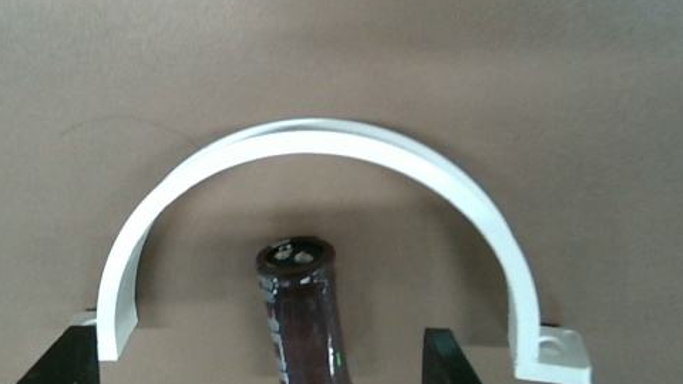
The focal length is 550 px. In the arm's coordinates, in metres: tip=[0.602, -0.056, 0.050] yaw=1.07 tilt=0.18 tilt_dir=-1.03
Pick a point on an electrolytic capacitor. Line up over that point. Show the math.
Electrolytic capacitor: pixel (302, 327)
Spot straight below the gripper: (273, 305)
Gap right in the picture: about 0.011 m
Gap up in the picture: about -0.009 m
Picture right, in the arm's axes = (cos(yaw), sin(yaw)) = (cos(1.07), sin(1.07)) = (0.480, 0.877)
Picture up, in the arm's axes = (-sin(yaw), cos(yaw)) = (-0.877, 0.480)
Move = gap right * picture right + gap up * picture up = 0.011 * (0.480, 0.877) + (-0.009) * (-0.877, 0.480) = (0.013, 0.005) m
Goal = tip + move = (0.602, -0.056) + (0.013, 0.005) = (0.615, -0.051) m
Distance to move = sqrt(0.013^2 + 0.005^2) = 0.014 m
Lined up already (within 0.02 m)? 0.014 < 0.02, so yes
